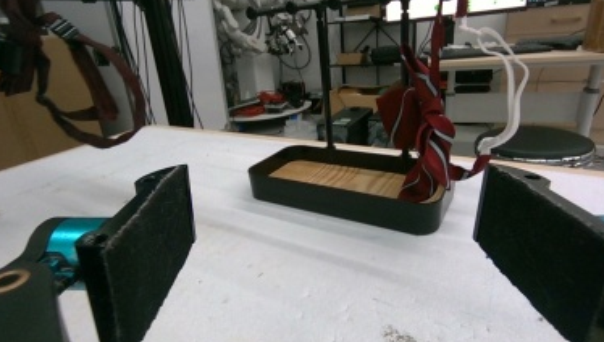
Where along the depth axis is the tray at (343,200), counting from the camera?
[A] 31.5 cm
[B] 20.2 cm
A
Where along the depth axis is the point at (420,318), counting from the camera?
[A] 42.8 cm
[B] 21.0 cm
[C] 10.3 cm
B
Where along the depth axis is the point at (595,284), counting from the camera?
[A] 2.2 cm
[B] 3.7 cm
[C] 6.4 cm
C
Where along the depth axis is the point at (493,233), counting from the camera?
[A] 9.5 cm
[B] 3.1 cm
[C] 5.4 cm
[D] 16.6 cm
A
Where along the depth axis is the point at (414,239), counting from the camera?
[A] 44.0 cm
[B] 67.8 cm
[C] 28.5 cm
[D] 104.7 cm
C
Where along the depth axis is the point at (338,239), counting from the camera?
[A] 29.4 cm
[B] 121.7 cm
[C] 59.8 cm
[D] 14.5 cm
A
